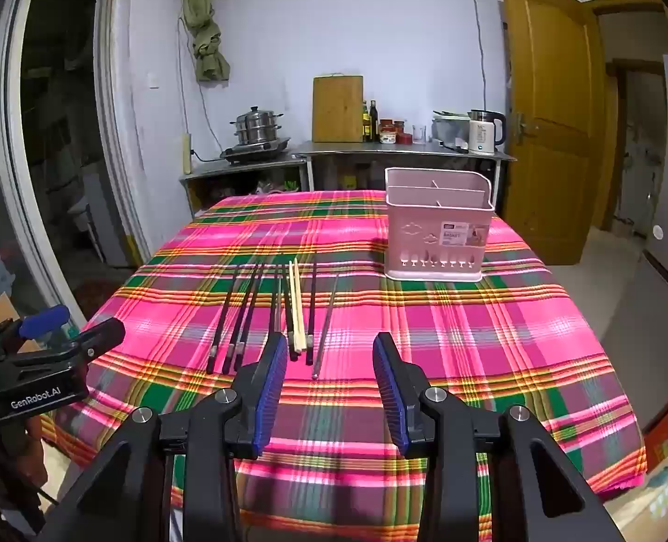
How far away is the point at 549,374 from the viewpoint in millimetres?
229

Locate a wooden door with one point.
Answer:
(548, 97)

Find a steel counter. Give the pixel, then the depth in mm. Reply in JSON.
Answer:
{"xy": [404, 148], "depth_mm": 1400}

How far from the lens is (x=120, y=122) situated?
958 mm

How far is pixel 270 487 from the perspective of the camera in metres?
0.17

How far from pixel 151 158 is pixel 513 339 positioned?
62.34 inches

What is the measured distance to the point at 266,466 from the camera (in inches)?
7.42

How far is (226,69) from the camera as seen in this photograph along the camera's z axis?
4.827 ft

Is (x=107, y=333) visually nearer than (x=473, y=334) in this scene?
Yes

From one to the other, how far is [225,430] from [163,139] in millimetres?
1631

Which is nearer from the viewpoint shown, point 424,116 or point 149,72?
point 149,72

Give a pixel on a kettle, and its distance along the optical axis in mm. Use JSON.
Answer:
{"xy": [485, 132], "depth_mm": 1186}

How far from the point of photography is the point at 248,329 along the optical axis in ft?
1.10

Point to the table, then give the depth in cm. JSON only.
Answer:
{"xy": [562, 376], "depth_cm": 22.3}

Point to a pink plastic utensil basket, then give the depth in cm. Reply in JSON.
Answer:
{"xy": [439, 225], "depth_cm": 35.5}

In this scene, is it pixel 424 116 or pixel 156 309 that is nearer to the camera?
pixel 156 309

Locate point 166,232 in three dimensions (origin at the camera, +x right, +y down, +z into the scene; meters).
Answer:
(-0.930, -0.214, 1.392)

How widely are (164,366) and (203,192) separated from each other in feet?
5.16

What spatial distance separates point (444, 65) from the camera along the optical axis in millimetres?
1381

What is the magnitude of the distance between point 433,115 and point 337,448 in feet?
5.74

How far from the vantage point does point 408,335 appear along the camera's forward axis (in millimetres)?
310

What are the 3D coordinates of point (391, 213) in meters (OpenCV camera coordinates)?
(0.075, -0.075, 0.363)

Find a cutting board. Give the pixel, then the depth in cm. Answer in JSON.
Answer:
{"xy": [337, 109], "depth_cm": 157.6}
